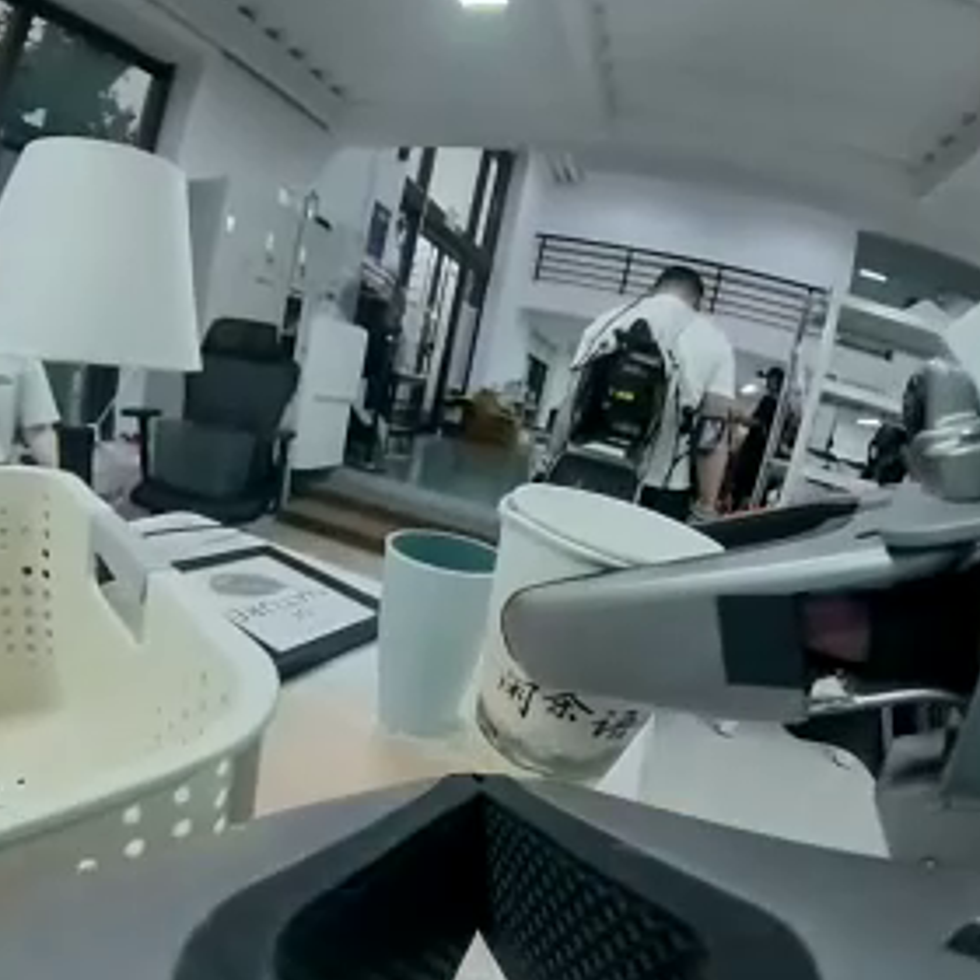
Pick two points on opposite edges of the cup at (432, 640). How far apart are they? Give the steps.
Real size ≈ 13.4 cm
Endpoints: (425, 732), (442, 533)
Apparent size = √((442 - 425)² + (732 - 533)²) = 200 px
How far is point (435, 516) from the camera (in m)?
3.278
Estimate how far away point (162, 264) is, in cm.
35.5
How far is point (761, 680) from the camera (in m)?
0.097
